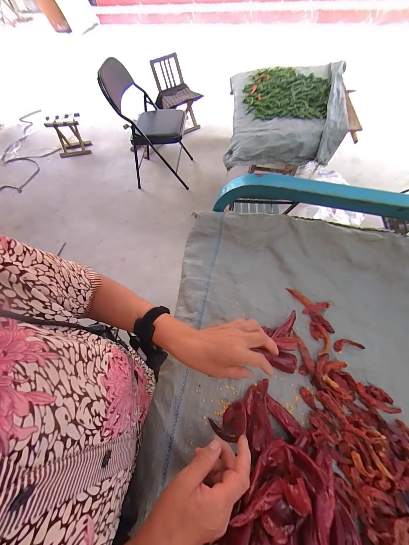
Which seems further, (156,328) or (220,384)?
(220,384)

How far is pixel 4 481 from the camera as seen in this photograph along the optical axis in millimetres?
118

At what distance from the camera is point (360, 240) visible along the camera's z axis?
46.3 centimetres

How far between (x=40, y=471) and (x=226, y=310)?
343mm

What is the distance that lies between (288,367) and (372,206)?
352 millimetres

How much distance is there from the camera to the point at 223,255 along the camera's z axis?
1.598 ft

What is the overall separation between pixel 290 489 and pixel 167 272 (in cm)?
131.5

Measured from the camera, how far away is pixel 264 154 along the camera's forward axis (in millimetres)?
1478

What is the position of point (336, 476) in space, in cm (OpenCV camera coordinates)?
(20.0, 31.5, 30.5)

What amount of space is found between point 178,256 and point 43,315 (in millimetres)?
1336

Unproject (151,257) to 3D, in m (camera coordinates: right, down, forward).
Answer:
(-0.414, -0.104, 1.526)

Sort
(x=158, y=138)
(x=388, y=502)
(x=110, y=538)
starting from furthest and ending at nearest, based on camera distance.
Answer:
(x=158, y=138) → (x=388, y=502) → (x=110, y=538)

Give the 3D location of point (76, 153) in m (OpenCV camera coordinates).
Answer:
(-1.250, -1.142, 1.950)

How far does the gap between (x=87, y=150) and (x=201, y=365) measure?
94.75 inches

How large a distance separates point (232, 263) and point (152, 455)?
1.274 feet

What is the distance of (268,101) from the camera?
1.59m

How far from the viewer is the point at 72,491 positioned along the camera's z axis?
0.16m

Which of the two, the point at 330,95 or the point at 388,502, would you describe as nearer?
the point at 388,502

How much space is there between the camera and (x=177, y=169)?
194.3cm

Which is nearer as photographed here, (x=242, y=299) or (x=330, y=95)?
(x=242, y=299)

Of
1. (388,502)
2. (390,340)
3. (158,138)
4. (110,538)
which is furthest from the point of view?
(158,138)

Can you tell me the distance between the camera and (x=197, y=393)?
0.36 m

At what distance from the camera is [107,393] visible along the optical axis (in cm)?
22.0
